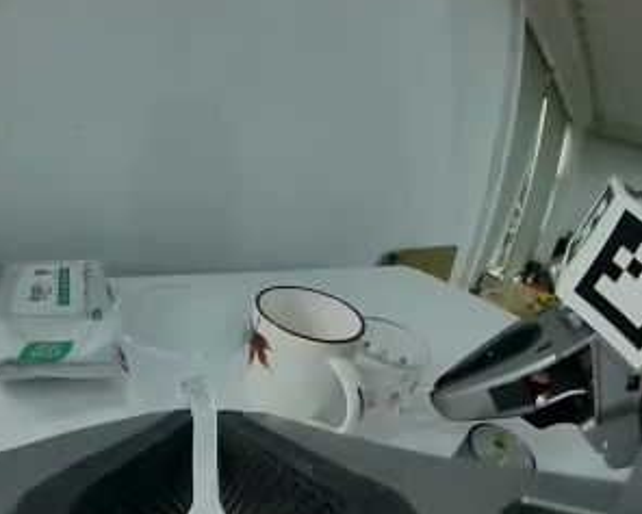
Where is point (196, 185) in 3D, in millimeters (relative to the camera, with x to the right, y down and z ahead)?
(-212, -129, 537)

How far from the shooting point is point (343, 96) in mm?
722

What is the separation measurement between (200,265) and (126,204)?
193 millimetres

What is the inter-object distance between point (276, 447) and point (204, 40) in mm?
584

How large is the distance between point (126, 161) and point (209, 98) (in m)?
0.181

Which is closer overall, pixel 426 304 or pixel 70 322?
pixel 70 322

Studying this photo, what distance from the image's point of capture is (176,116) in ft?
1.547

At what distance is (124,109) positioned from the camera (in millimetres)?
407

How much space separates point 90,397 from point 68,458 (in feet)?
0.598

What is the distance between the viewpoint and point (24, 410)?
15.0 centimetres

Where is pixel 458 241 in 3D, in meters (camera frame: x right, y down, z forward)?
(0.605, -0.064, 1.497)

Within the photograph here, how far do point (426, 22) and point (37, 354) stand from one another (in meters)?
1.146

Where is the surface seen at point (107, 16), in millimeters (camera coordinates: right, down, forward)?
(-277, -363, 339)

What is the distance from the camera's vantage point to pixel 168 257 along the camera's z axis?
54.2 cm

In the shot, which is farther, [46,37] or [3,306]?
[46,37]

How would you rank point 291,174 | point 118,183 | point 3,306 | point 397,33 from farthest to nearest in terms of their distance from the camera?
1. point 397,33
2. point 291,174
3. point 118,183
4. point 3,306

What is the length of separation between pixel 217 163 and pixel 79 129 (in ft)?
0.815

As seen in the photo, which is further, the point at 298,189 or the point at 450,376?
the point at 298,189

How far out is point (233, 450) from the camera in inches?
3.61

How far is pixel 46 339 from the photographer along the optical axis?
170 millimetres

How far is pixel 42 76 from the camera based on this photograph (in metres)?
0.303

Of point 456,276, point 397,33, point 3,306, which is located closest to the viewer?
point 3,306

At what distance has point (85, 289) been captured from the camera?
23.6 centimetres
